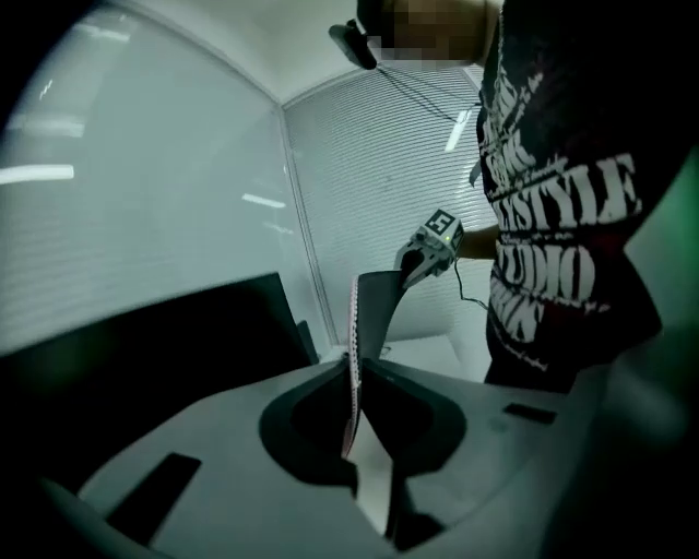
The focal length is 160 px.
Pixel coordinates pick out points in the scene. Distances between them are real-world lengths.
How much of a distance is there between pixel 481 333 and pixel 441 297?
0.323m

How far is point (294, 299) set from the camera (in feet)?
2.317

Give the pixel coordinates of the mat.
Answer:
[377,300]

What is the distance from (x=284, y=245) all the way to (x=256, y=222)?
0.171 m

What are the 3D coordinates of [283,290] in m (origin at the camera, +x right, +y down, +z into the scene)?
(-0.168, 0.032, 0.386)

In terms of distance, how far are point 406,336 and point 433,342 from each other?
17.1 centimetres

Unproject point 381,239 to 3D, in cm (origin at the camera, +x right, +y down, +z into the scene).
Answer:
(14.7, -18.8, 78.5)

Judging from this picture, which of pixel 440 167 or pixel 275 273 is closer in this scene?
pixel 275 273

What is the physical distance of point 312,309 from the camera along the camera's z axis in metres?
0.829

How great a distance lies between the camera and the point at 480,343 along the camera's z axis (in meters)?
0.740

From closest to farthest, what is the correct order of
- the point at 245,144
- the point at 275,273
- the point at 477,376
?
the point at 275,273
the point at 245,144
the point at 477,376

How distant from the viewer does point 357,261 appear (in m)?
0.838

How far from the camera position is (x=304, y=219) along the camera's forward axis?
853 mm

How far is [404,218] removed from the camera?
2.419 feet

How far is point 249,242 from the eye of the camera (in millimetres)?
530

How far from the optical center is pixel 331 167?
0.769 meters

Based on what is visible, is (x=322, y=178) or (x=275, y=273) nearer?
(x=275, y=273)

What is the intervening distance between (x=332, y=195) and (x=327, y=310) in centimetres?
62.6
